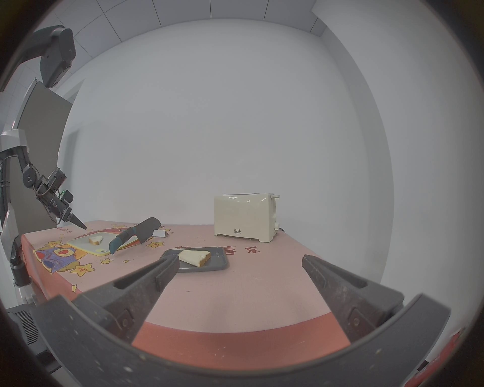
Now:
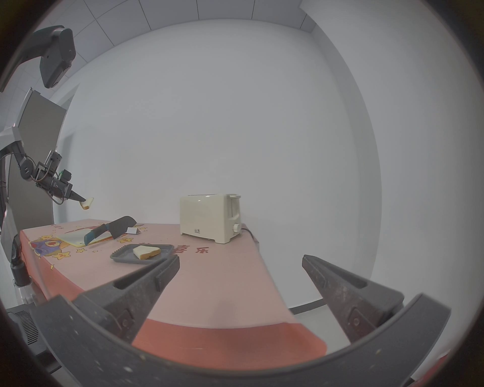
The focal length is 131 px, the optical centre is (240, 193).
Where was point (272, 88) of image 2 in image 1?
[291, 91]
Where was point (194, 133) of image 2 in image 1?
[218, 132]
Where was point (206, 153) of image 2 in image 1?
[231, 152]
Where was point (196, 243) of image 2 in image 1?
[240, 243]
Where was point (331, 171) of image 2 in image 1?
[346, 172]
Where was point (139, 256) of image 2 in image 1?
[196, 263]
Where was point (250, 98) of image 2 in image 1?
[272, 99]
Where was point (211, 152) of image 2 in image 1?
[236, 151]
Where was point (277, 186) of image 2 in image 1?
[299, 186]
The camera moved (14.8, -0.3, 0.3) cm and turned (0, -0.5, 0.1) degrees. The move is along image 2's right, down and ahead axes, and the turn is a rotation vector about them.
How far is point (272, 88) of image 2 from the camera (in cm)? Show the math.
In image 1: (291, 91)
Lens distortion: too large to triangulate
Depth by eye ~ 74.6 cm
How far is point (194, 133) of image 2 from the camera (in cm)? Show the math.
In image 1: (218, 132)
Lens distortion: too large to triangulate
Depth by eye ~ 71.0 cm
